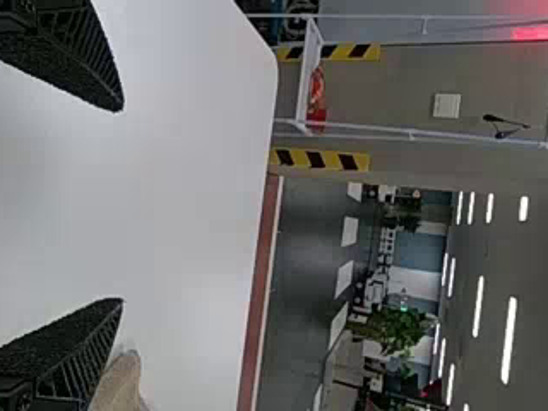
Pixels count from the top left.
Next: the spot at pixel (411,21) or the spot at pixel (250,43), which is closer to the camera? Return JSON.
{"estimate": "spot at pixel (250,43)"}
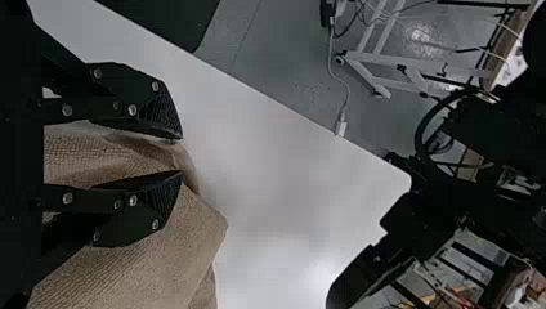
Next: the spot at pixel (357,119) or the spot at pixel (398,204), which is closer to the camera? Return JSON.
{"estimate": "spot at pixel (398,204)"}
